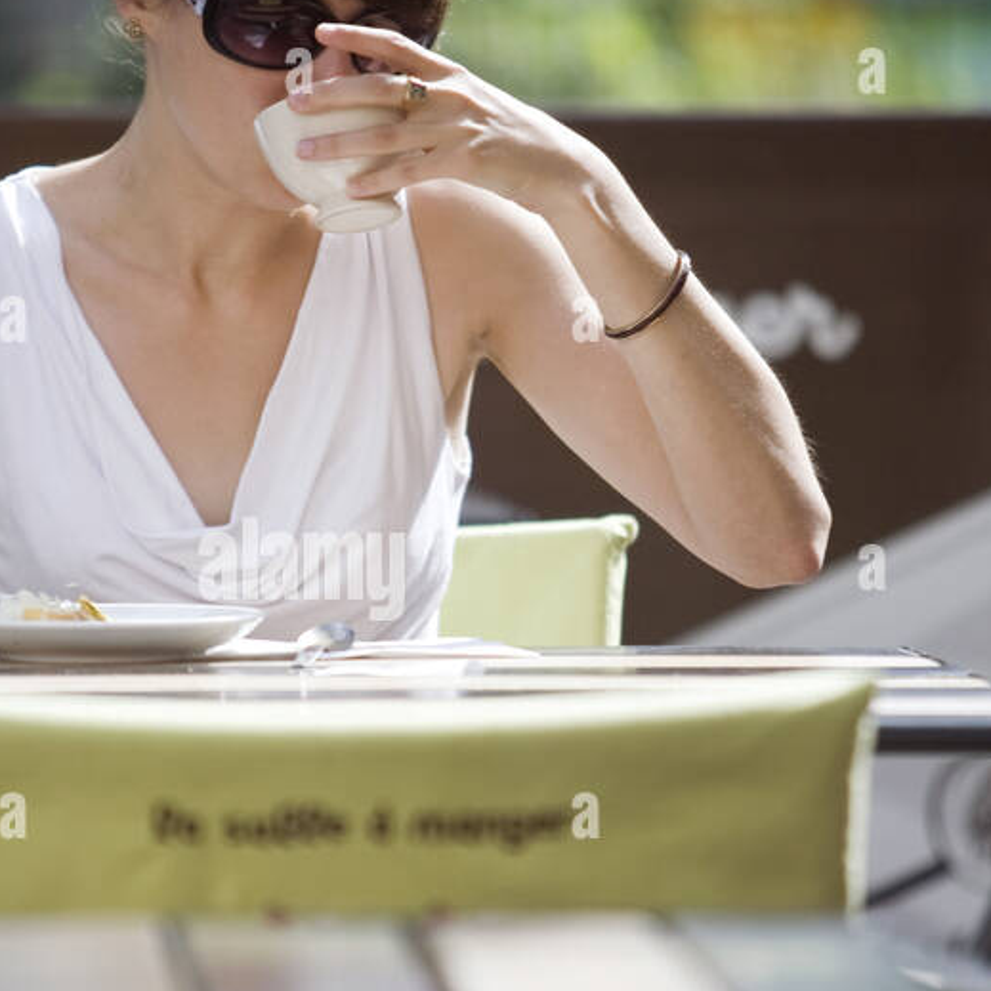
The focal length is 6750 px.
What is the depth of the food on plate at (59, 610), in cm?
511.7
